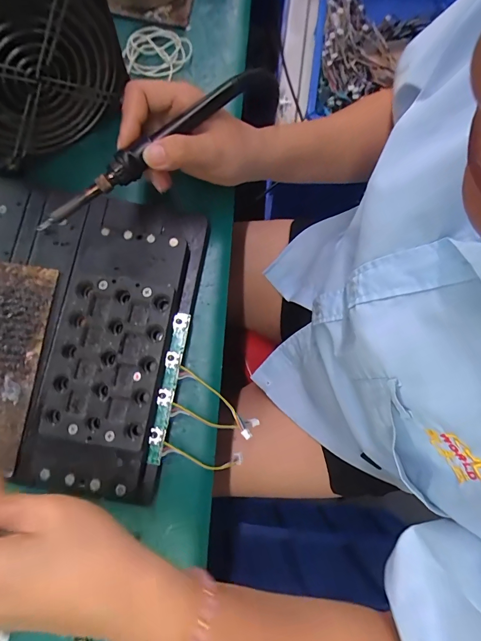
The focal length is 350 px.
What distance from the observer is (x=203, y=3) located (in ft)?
1.15

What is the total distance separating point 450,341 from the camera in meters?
0.21

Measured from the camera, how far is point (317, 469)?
18.70 inches

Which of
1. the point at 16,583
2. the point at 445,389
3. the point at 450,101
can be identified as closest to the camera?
the point at 16,583

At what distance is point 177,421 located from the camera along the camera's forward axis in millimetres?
295

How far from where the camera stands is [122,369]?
0.895 ft

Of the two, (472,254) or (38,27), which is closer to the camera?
(472,254)

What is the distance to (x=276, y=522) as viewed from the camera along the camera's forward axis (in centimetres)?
72.7

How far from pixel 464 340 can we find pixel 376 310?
69 mm

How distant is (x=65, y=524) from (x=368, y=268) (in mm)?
261

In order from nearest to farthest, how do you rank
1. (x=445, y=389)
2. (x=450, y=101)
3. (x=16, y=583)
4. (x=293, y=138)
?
(x=16, y=583) < (x=445, y=389) < (x=450, y=101) < (x=293, y=138)

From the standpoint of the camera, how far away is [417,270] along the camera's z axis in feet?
0.80

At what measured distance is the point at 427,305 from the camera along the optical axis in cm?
23.6

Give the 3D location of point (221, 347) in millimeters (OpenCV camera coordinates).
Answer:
(-17, 24, 311)

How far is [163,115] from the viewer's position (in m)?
0.26

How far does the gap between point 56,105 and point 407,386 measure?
1.120ft

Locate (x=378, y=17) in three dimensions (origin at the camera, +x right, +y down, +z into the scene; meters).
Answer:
(0.227, -0.497, 0.578)

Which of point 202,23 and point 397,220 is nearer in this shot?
point 397,220

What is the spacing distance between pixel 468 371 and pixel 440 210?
0.349 feet

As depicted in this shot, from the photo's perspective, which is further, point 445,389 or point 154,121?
point 154,121

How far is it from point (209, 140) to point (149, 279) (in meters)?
0.12

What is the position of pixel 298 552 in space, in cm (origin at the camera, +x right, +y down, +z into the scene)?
(11.2, 44.9, 68.0)

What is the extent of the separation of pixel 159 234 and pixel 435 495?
11.14 inches
